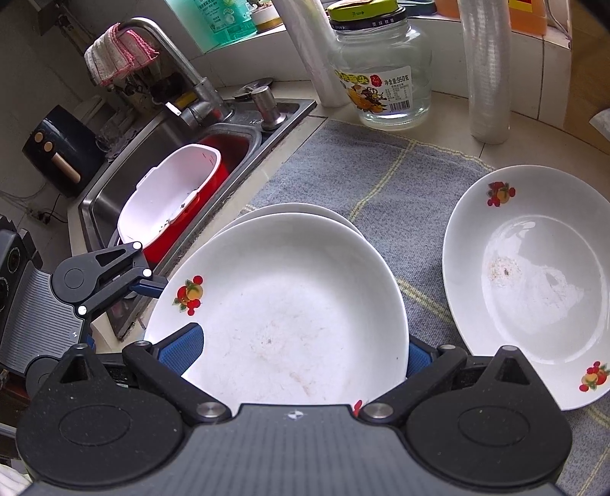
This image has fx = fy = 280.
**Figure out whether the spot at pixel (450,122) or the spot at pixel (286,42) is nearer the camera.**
The spot at pixel (450,122).

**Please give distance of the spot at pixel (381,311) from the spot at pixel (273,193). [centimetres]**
20.7 cm.

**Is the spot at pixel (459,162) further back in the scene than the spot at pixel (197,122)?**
No.

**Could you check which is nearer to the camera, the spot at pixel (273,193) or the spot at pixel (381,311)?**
The spot at pixel (381,311).

